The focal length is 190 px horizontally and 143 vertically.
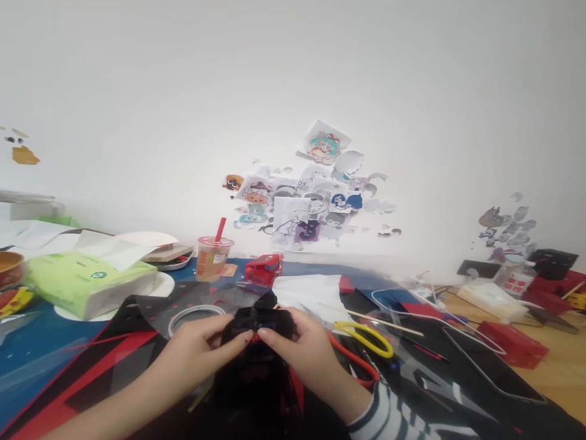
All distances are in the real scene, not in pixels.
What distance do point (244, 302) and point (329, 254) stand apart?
1.324ft

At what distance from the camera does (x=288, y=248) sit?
2.281 ft

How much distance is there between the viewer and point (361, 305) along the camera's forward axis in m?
0.453

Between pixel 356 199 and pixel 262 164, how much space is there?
0.340 meters

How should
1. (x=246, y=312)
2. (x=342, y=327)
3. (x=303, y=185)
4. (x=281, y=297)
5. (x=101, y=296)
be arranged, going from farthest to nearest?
(x=303, y=185) → (x=281, y=297) → (x=342, y=327) → (x=101, y=296) → (x=246, y=312)

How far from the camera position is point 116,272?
1.090ft

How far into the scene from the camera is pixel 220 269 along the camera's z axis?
0.491 metres

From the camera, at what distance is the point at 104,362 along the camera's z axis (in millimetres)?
254

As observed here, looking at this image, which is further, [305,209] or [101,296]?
[305,209]

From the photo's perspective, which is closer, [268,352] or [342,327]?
[268,352]

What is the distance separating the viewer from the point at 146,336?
0.295 metres

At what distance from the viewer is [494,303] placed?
66.7cm

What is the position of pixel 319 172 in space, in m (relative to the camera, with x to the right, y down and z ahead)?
(0.085, -0.205, 0.625)

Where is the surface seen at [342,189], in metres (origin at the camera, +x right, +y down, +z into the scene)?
(0.165, -0.134, 0.651)

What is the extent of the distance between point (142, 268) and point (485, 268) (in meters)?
1.261

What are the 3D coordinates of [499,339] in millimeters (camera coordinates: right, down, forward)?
(468, 359, 456)

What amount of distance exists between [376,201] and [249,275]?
0.523 metres

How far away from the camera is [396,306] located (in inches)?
20.03

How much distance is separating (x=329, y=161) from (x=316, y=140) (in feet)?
0.297

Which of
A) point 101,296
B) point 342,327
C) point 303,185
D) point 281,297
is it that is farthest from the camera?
point 303,185

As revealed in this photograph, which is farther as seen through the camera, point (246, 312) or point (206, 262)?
point (206, 262)

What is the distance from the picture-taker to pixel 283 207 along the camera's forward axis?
0.640 metres

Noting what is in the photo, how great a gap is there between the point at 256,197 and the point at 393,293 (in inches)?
22.24
